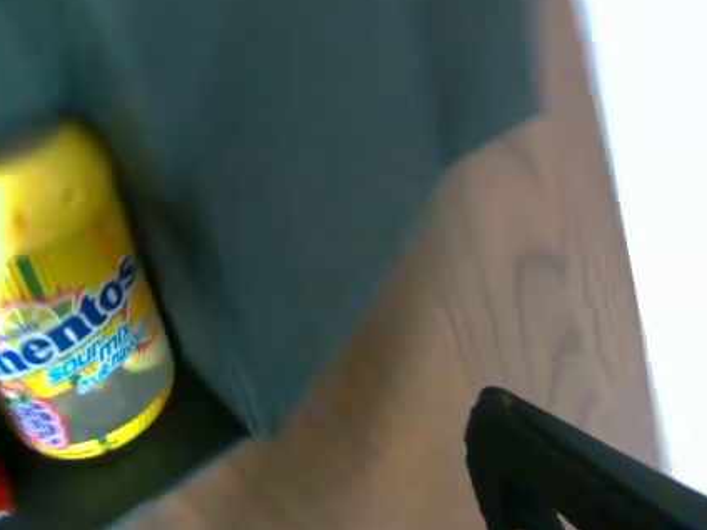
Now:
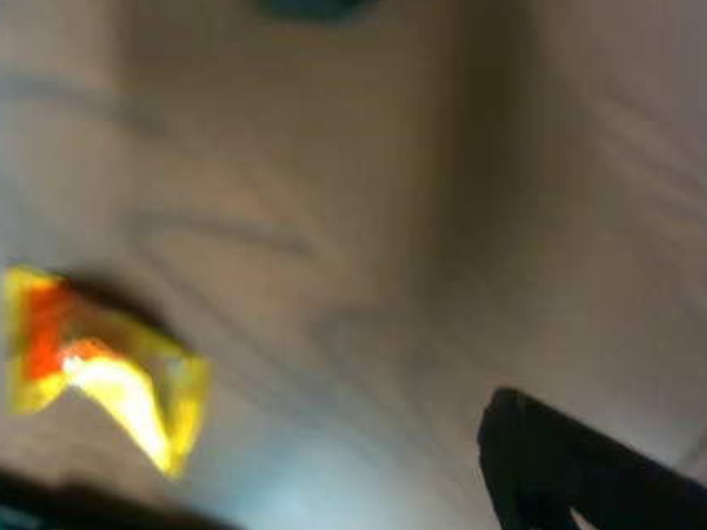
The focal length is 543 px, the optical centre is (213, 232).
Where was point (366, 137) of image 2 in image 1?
out of view
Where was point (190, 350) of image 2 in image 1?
out of view
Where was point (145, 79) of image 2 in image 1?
out of view
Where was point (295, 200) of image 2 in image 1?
out of view
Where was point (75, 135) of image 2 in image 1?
out of view
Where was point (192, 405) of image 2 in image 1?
out of view
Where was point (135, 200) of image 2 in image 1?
out of view
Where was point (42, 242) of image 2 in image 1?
out of view
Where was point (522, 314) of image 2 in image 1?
out of view
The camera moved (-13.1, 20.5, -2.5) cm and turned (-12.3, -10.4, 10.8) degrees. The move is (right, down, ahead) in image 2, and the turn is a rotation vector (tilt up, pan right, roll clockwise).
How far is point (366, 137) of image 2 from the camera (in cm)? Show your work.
Match in image 1: out of view, so can't triangulate
Depth: about 29.8 cm
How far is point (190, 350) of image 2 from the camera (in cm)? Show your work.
Match in image 1: out of view, so can't triangulate
Depth: about 31.0 cm
